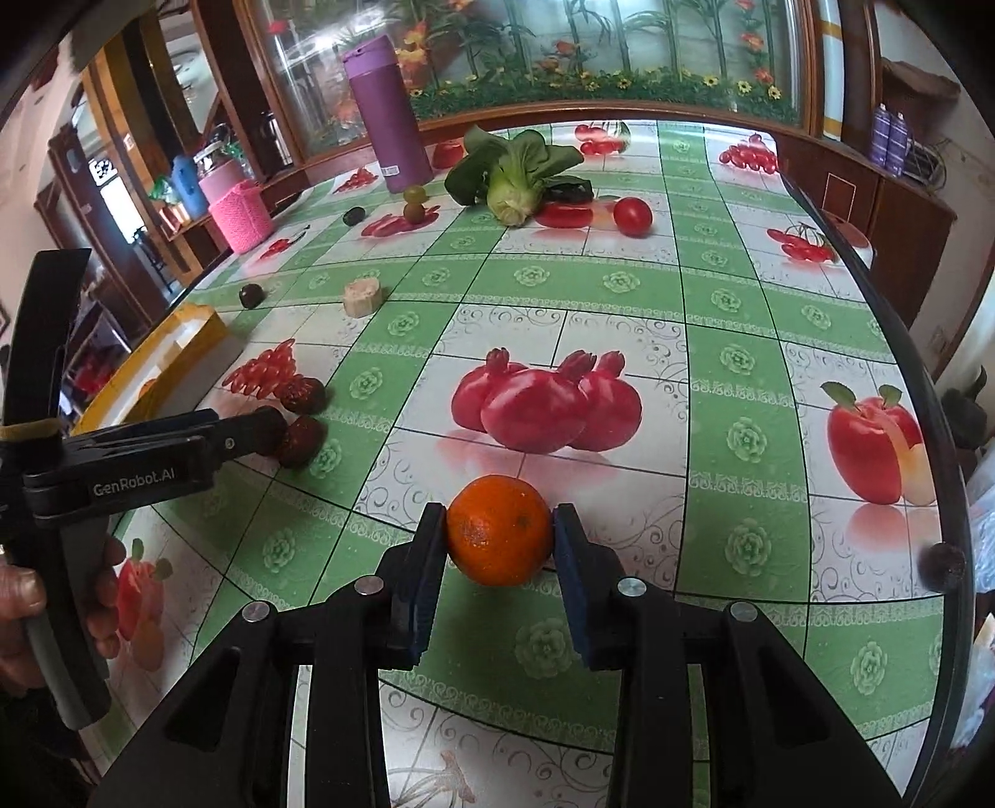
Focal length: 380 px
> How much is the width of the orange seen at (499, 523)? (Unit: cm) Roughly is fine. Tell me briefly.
About 3 centimetres.
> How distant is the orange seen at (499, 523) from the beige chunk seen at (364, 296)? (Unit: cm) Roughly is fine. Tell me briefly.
~19 centimetres
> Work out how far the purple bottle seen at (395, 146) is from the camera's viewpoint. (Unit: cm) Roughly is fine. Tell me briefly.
37 centimetres from the camera.
